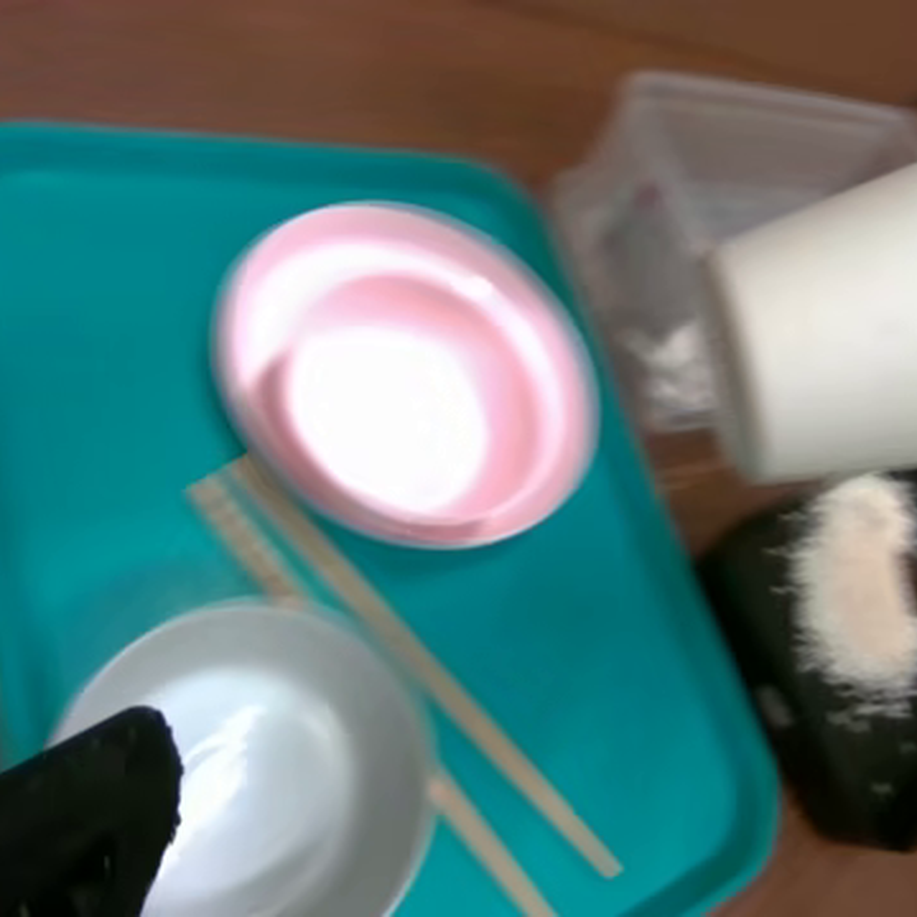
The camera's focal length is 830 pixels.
Question: What advance is still needed to bring the fingertips level with the teal tray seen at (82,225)?
Answer: 11.6in

Question: Moving forward 5.3in along where it's aimed, does the hand stay short of the bowl seen at (406,380)? (yes/no)
Answer: yes

Question: aim check on the bowl seen at (406,380), tolerance 1.9in
(yes/no)
Answer: no

Question: Alignment to the teal tray, two components please: lateral and vertical.
Answer: left by 8.4in; up by 0.3in

